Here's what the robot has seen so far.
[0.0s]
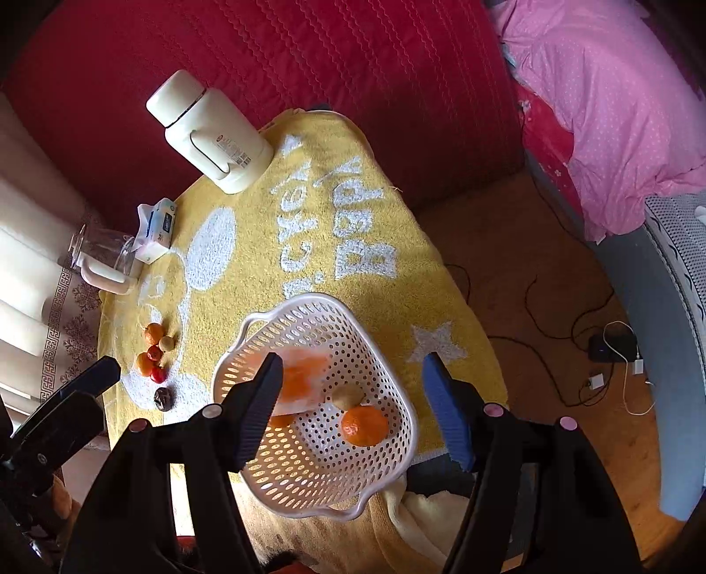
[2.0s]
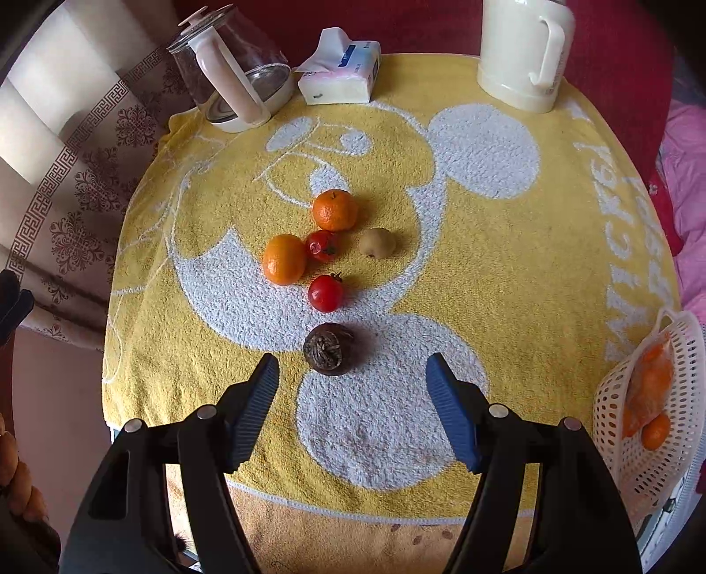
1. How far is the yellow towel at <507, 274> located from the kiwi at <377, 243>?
11.5 cm.
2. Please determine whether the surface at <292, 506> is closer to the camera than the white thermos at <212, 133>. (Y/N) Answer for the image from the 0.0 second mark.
Y.
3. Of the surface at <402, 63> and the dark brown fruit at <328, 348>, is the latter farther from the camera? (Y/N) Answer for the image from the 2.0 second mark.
N.
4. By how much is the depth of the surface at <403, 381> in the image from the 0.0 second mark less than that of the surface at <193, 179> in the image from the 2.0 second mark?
7.5 cm.
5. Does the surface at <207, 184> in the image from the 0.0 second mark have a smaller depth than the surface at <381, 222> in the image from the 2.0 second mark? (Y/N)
N.
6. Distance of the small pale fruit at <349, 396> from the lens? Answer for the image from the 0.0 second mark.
22.6 cm.
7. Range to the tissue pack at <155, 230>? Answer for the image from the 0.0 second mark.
45.2 cm.
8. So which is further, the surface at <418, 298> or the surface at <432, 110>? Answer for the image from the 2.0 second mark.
The surface at <432, 110>.
